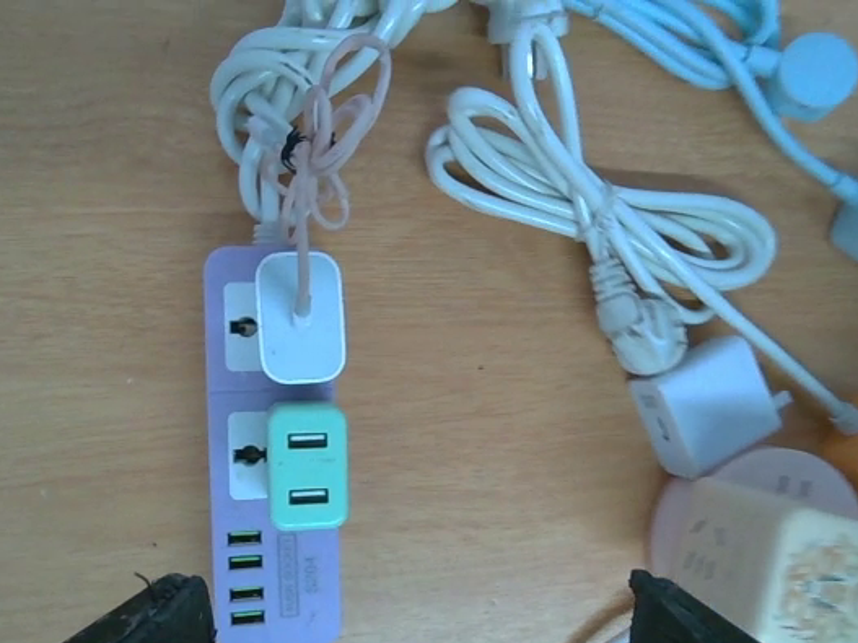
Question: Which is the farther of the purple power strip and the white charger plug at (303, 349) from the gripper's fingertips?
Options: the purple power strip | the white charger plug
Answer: the purple power strip

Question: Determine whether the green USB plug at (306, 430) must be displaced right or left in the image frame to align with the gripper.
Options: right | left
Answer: right

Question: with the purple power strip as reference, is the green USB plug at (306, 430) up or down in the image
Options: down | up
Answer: up

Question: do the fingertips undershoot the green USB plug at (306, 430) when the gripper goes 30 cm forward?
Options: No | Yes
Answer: No

